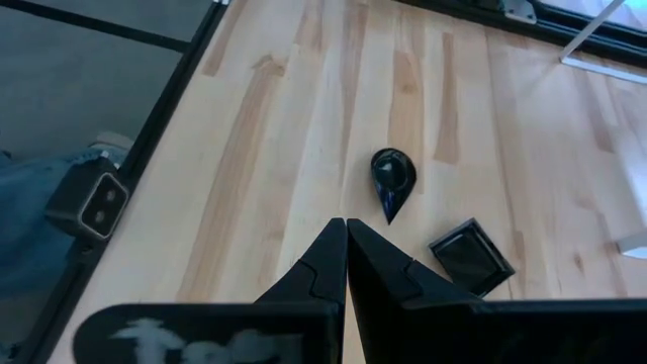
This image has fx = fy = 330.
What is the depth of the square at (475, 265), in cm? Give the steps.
True size ≈ 6.0 cm
Opposite edges: (451, 233), (492, 288)
Size in pixels = sqrt((492 - 451)^2 + (288 - 233)^2) = 69 px
Distance from the camera = focal length * true size / size in pixels = 330 * 6.0 / 69 = 28.7 cm
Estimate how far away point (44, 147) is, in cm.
114.1
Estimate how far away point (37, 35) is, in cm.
136.1
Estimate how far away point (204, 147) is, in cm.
32.8
